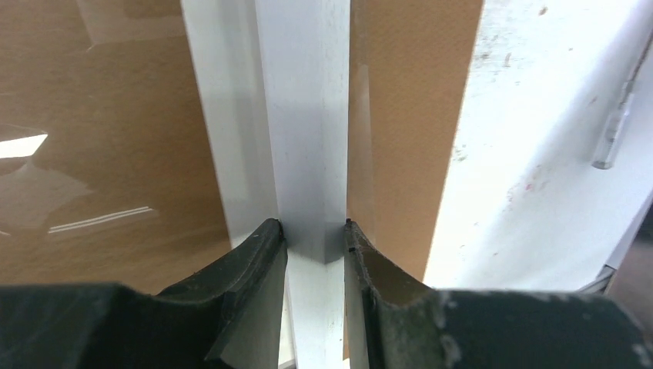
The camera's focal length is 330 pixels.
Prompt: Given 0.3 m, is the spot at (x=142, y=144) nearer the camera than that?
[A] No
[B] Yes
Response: B

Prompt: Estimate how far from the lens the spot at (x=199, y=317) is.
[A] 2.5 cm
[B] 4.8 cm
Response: B

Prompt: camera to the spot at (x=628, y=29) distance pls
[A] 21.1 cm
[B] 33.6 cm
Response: A

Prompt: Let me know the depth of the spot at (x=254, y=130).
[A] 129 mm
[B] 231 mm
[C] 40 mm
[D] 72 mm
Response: A

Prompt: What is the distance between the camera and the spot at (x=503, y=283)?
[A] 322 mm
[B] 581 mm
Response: A

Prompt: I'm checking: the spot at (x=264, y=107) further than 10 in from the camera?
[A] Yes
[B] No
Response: B

